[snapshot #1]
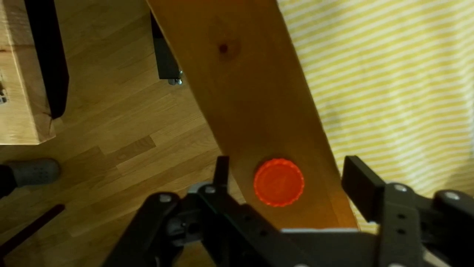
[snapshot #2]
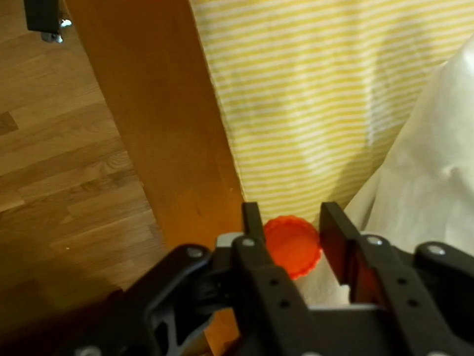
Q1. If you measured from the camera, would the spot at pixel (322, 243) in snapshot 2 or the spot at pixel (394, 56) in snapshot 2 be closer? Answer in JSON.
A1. {"estimate": "spot at pixel (322, 243) in snapshot 2"}

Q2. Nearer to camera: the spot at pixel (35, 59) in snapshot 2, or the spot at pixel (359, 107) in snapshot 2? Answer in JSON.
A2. {"estimate": "spot at pixel (359, 107) in snapshot 2"}

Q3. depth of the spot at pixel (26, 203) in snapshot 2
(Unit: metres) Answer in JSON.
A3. {"estimate_m": 1.152}

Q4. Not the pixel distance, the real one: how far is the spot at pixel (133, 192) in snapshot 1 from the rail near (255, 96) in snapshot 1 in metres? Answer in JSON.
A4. {"estimate_m": 1.188}

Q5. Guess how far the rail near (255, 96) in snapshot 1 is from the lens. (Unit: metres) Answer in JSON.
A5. {"estimate_m": 0.160}

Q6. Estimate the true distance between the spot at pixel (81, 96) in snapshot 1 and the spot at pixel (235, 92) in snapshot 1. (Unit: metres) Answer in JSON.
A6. {"estimate_m": 1.110}

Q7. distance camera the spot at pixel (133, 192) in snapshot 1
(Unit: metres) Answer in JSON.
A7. {"estimate_m": 1.210}

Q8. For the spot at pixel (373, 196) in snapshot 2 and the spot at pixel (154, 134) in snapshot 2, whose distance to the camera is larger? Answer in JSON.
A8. {"estimate": "spot at pixel (373, 196) in snapshot 2"}

